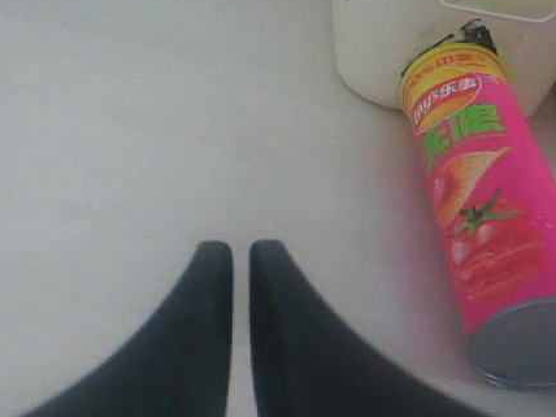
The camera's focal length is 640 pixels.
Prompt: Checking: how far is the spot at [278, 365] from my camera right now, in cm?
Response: It's roughly 7.5 cm from the lens.

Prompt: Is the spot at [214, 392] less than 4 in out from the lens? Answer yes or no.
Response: yes

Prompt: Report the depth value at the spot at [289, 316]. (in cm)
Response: That's 8.6 cm.

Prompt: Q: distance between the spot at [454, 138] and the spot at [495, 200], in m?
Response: Around 0.054 m.

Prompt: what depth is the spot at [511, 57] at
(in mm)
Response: Maybe 430 mm.

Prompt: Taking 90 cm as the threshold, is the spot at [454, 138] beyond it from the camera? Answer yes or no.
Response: no

